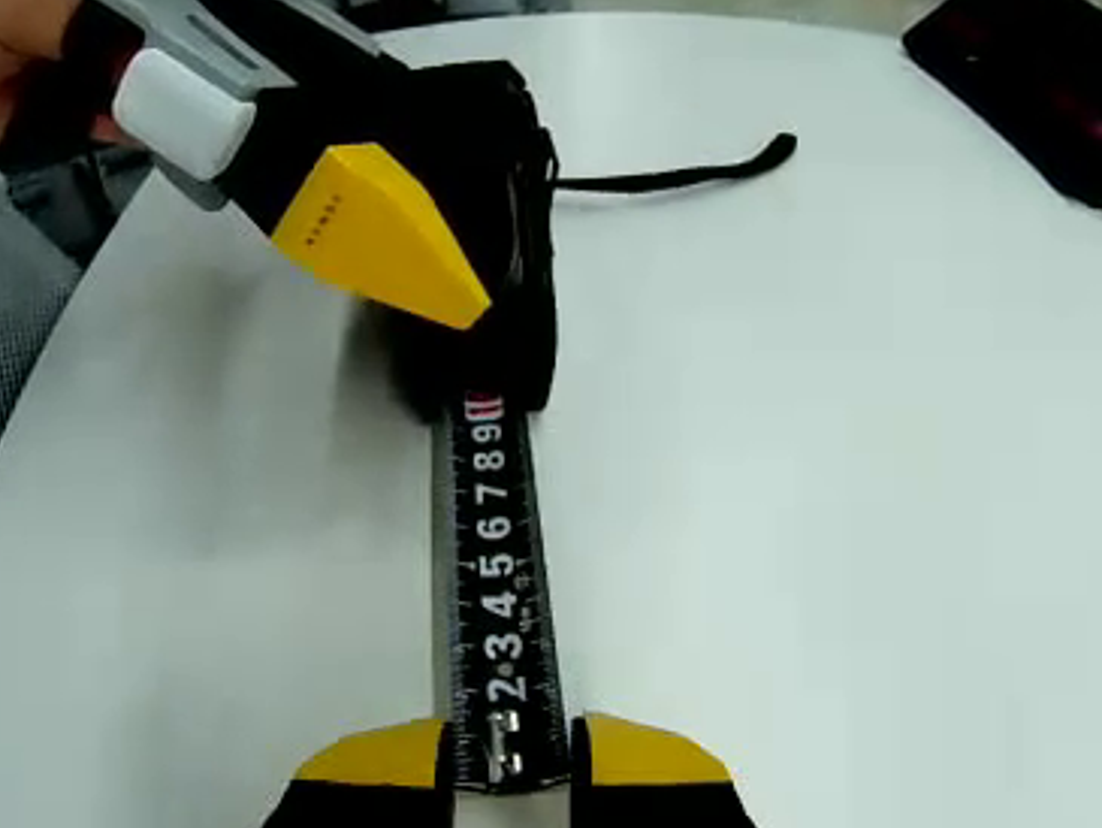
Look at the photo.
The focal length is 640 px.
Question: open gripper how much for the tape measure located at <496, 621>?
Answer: 2.0 cm

